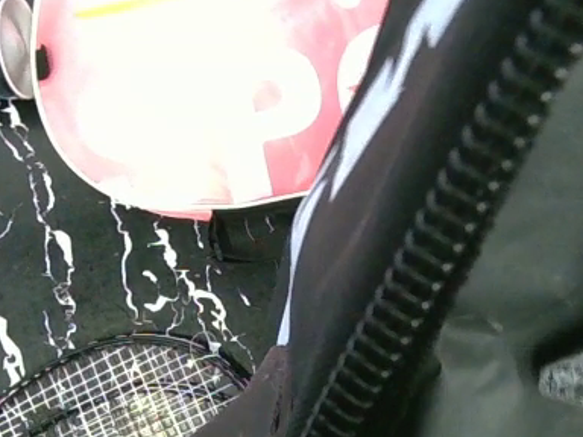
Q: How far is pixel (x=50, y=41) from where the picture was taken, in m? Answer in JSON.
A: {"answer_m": 0.415}
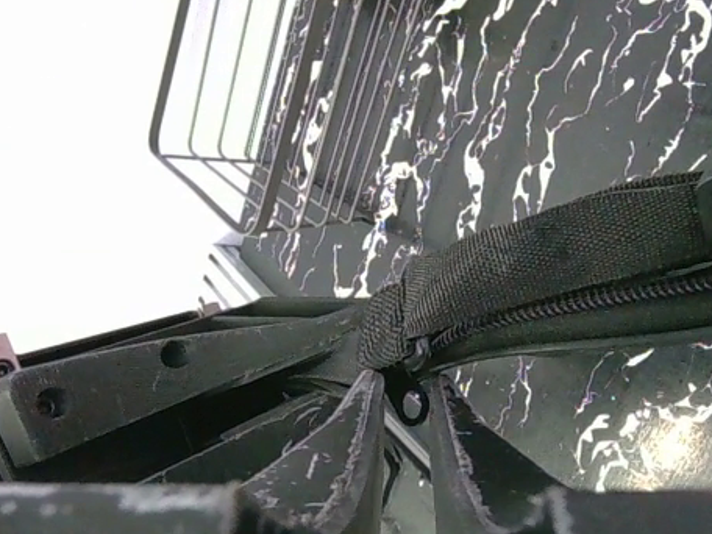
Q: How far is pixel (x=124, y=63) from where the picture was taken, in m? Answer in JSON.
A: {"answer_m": 0.636}
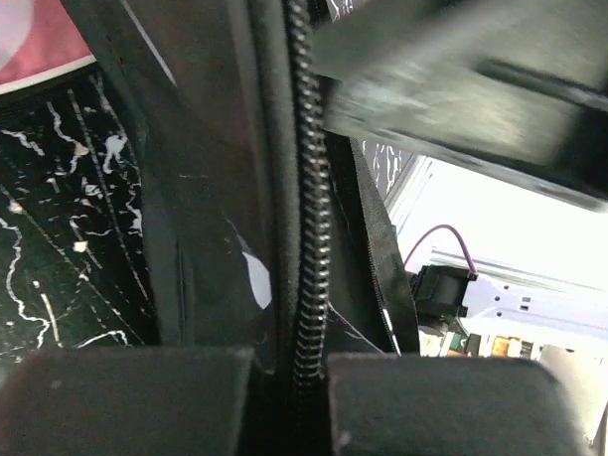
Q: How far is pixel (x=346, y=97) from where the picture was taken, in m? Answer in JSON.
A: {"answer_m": 0.093}
